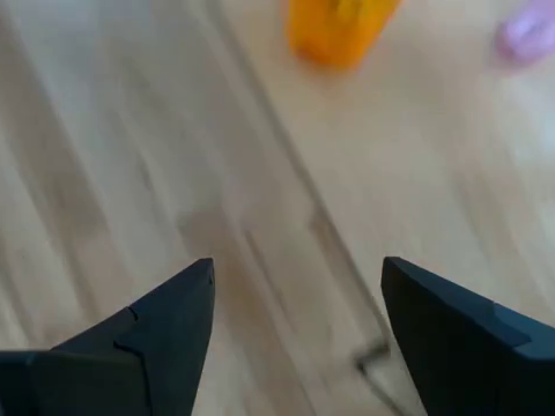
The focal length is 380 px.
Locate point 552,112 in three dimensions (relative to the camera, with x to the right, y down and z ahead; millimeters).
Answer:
(118, -41, 163)

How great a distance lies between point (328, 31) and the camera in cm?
15.1

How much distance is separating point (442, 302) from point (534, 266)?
0.106 metres

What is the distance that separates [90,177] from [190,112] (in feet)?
0.298

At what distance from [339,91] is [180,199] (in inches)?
6.72

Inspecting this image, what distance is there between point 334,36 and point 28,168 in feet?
0.819

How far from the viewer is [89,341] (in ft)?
0.197

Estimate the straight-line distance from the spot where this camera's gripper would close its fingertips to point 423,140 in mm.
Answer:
84

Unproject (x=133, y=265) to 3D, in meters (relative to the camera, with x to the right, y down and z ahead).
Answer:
(-0.108, 0.043, 0.278)

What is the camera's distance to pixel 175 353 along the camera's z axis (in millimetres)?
72

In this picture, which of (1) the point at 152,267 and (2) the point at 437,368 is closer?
(2) the point at 437,368

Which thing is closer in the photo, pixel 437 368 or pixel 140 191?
pixel 437 368

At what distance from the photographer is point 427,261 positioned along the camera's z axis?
0.150 metres

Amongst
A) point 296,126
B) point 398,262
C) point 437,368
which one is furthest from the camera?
point 296,126

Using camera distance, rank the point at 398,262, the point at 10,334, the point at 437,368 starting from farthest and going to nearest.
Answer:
the point at 10,334, the point at 398,262, the point at 437,368

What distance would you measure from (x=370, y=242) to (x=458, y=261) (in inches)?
1.45

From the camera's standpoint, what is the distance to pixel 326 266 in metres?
0.295

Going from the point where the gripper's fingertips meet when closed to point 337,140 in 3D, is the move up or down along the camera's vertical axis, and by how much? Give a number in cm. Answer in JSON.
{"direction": "up", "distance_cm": 4.6}

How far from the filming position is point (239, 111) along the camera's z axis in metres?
0.300

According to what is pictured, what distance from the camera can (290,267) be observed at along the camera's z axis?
0.956 feet

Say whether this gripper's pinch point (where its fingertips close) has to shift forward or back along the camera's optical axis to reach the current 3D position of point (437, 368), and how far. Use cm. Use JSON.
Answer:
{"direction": "back", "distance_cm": 3.0}

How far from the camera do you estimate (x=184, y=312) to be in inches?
3.03

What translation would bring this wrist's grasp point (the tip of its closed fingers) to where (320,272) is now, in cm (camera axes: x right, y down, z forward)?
(2.6, 3.1, 18.4)

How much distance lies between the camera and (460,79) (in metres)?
0.160

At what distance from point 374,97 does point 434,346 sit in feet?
0.352

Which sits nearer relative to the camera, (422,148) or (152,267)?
(422,148)

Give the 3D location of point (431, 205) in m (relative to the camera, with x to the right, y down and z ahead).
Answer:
(0.062, -0.001, 0.153)
